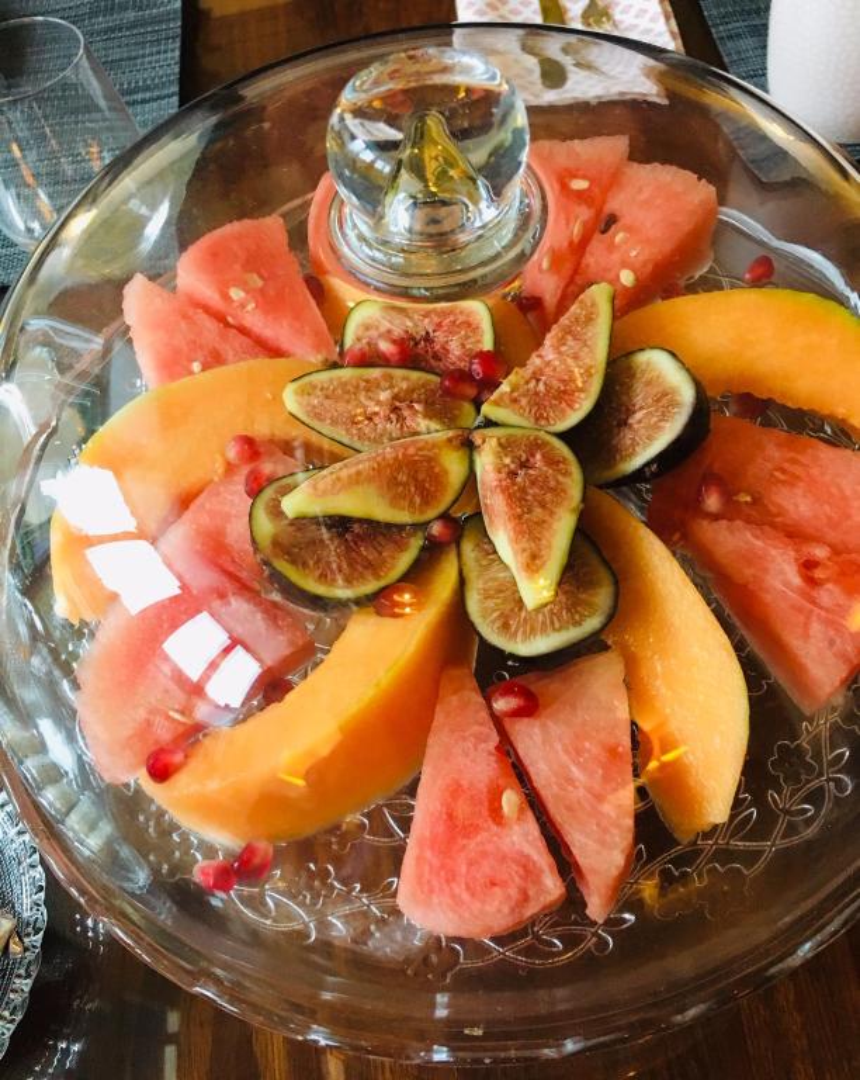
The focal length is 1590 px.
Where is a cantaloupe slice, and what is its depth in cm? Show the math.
Pixel: (673, 674)
Endpoints: (600, 491), (715, 823)
Span in pixels = sqrt((715 - 600)**2 + (823 - 491)**2) = 351 px
Actual span ~ 10.2 cm
Depth = focal length * actual span / span in pixels = 1590 * 10.2 / 351 = 46.2 cm
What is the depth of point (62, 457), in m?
0.54
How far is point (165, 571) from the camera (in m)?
0.49
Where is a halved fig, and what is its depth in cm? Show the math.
Pixel: (374, 404)
Endpoints: (284, 400), (475, 409)
Span in pixels = sqrt((475 - 284)**2 + (409 - 400)**2) = 191 px
Actual span ~ 6.2 cm
Depth = focal length * actual span / span in pixels = 1590 * 6.2 / 191 = 51.6 cm
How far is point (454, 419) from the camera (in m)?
0.52
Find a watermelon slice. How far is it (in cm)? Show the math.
Pixel: (471, 830)
Endpoints: (457, 667), (482, 937)
Span in pixels = sqrt((482 - 457)**2 + (937 - 667)**2) = 271 px
Actual span ~ 7.7 cm
Depth = focal length * actual span / span in pixels = 1590 * 7.7 / 271 = 45.2 cm
